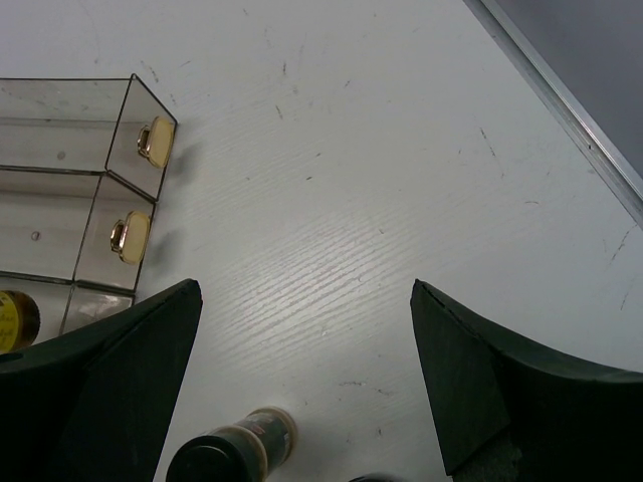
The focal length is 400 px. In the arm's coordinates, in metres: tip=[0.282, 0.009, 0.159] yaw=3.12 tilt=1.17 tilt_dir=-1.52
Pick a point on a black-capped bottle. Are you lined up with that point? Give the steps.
Black-capped bottle: at (231, 452)
Spot straight below the gripper: (347, 324)
Error right in the image ≈ -0.044 m
Error up in the image ≈ -0.067 m
Image right, in the arm's axes = (cos(yaw), sin(yaw)) = (cos(3.12), sin(3.12)) = (-1.000, 0.022)
Image up, in the arm's axes = (-sin(yaw), cos(yaw)) = (-0.022, -1.000)
Move = error right · image right + error up · image up = -0.044 · (-1.000, 0.022) + (-0.067) · (-0.022, -1.000) = (0.045, 0.066) m
Target = tip + move = (0.282, 0.009) + (0.045, 0.066) = (0.327, 0.075) m
Distance to move = √(0.045² + 0.066²) = 0.080 m
Lined up (within 0.02 m)? 0.080 ≥ 0.02, so no
